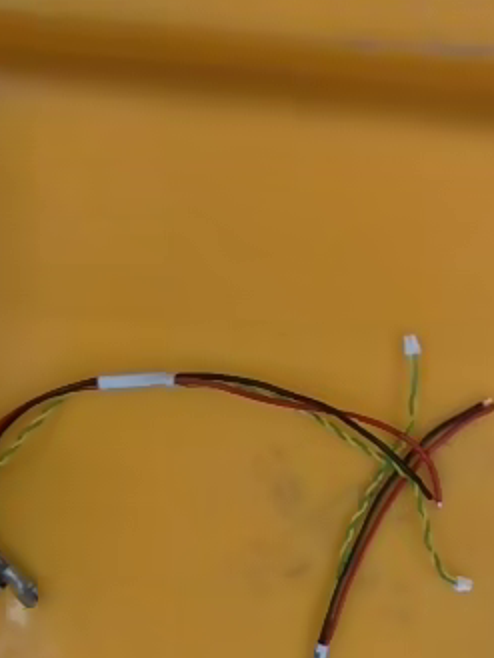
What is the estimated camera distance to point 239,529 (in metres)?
0.259

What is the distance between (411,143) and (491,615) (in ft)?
0.512

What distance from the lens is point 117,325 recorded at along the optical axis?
244 millimetres

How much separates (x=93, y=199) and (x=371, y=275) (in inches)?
3.36

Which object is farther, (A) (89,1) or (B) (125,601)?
(B) (125,601)

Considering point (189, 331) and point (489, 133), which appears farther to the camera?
point (189, 331)

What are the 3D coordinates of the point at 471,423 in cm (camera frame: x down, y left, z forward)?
(2.9, -6.9, 24.3)

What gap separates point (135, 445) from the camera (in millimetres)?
254

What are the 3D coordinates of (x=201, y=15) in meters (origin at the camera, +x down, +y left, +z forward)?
(-0.063, 0.009, 0.158)

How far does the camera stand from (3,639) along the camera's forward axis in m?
0.279

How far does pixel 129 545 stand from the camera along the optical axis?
264mm

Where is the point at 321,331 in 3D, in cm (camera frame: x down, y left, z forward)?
(0.1, -2.2, 23.9)

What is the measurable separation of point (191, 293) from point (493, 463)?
10.8cm

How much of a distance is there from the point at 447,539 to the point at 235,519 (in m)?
0.069

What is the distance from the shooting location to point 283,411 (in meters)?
0.247

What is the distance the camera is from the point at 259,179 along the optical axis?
22.8 cm

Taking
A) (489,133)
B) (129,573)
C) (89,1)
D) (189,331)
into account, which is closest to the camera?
(89,1)

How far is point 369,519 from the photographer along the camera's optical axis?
0.255 metres

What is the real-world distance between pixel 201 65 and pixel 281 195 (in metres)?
0.043

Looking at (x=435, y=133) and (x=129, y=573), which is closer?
(x=435, y=133)

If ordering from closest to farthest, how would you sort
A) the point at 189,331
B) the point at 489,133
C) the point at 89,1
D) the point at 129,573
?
the point at 89,1
the point at 489,133
the point at 189,331
the point at 129,573

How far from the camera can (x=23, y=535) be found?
26.7cm
